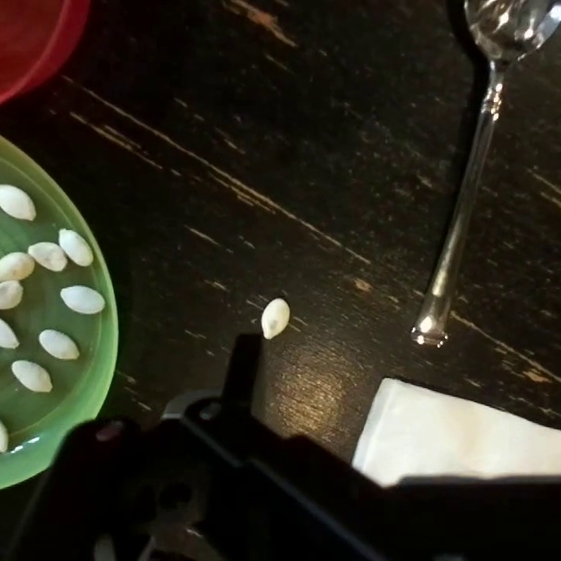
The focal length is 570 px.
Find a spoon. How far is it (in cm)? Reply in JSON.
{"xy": [471, 176], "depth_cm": 24.8}
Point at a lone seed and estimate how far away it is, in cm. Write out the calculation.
Position in the image: (276, 318)
Endpoints: (275, 298), (275, 336)
Apparent size = 336 - 298 = 38 px
Real size: about 1.8 cm
Distance from the camera = focal length * real size / apparent size = 570 * 1.8 / 38 = 27.0 cm
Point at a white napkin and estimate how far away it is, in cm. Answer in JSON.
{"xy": [481, 444], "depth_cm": 28.4}
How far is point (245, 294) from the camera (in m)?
0.27
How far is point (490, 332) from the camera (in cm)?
27.2
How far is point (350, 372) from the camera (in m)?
0.28
